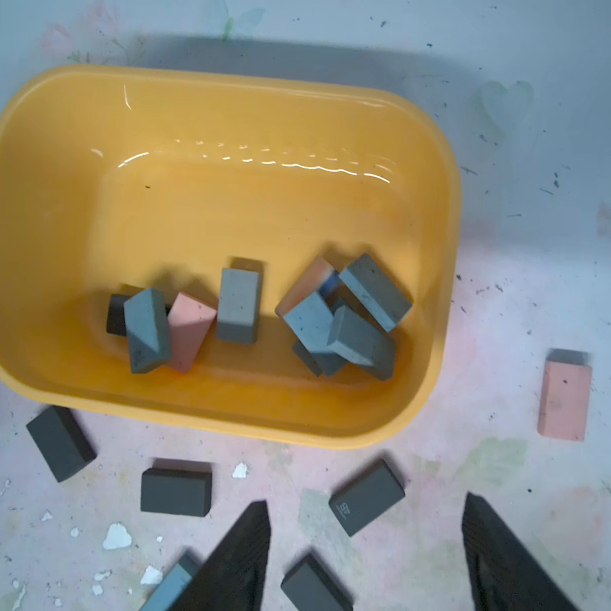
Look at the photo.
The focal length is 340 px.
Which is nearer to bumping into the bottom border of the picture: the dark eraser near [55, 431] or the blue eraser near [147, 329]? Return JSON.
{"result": "the dark eraser"}
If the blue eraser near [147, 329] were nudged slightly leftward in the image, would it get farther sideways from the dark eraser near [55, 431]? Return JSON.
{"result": "no"}
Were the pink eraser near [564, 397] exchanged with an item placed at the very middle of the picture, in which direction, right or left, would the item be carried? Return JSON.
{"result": "right"}
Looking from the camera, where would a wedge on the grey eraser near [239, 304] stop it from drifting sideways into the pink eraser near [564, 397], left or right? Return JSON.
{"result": "right"}
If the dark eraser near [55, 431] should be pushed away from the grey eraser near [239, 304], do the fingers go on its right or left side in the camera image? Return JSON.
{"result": "right"}
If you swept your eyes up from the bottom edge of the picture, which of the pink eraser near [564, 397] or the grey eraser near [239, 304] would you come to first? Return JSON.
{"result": "the pink eraser"}
